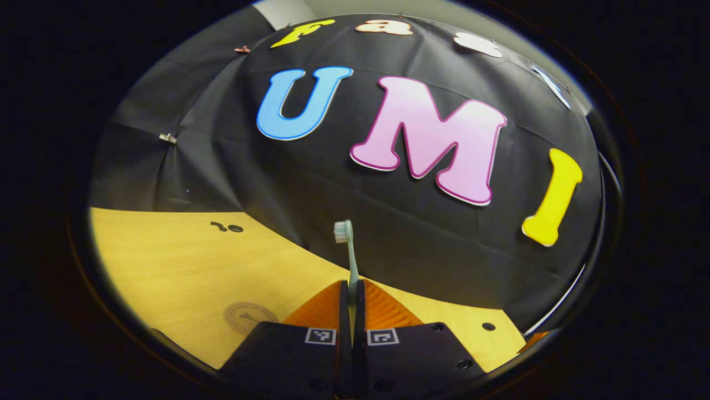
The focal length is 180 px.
[request] How far into the scene is the spot at pixel [467, 262], counting from the camera in cm? Reply in plain English.
[reply] The spot at pixel [467, 262] lies at roughly 39.1 cm from the camera.
[request] At which pixel can you see a black cloth wall, and how far away, in cm?
[reply] [421, 233], 42.1 cm
[request] Find the distance between the spot at pixel [267, 140] and the camera. Measure in cm. Reply in plain English.
[reply] The camera is separated from the spot at pixel [267, 140] by 50.4 cm.
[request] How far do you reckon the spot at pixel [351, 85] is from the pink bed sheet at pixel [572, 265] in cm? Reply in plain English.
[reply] I can't find the pink bed sheet in this picture.
